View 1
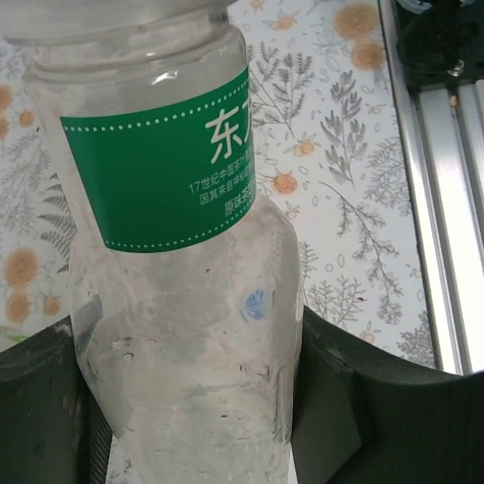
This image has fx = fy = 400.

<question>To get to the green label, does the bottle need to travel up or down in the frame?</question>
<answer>up</answer>
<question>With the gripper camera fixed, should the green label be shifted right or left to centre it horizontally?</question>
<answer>right</answer>
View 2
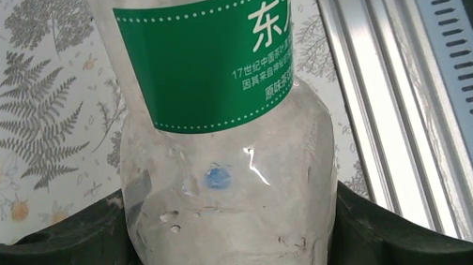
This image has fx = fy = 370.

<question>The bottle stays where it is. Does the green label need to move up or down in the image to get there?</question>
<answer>down</answer>
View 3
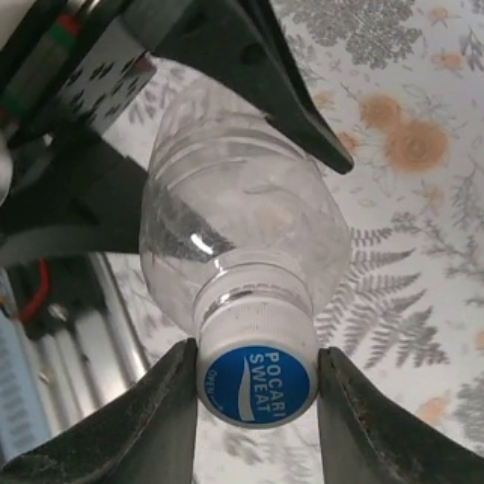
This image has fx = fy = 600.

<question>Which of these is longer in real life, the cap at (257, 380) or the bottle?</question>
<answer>bottle</answer>
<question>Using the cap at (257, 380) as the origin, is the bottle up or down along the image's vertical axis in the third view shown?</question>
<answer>up</answer>
